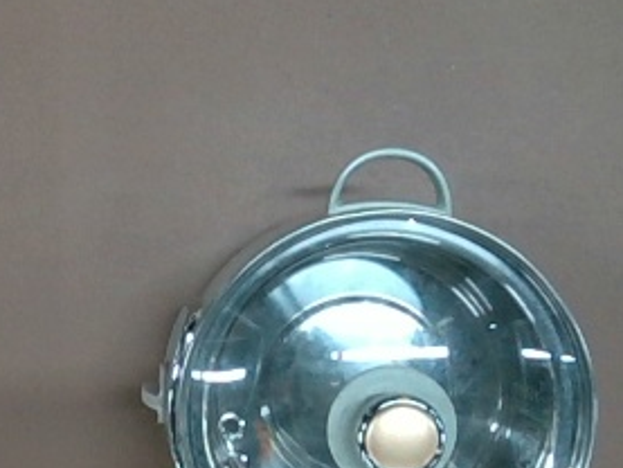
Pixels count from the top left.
how far between the surface at [127, 120] and the pot seen at [383, 439]
A rough figure will do.
Answer:
301 mm
What's the depth of the pot seen at [383, 439] in this frame? A rough figure will do.
Answer:
465 mm
Give me the depth of the surface at [405, 208]. A rough figure will do.
Answer:
520 mm
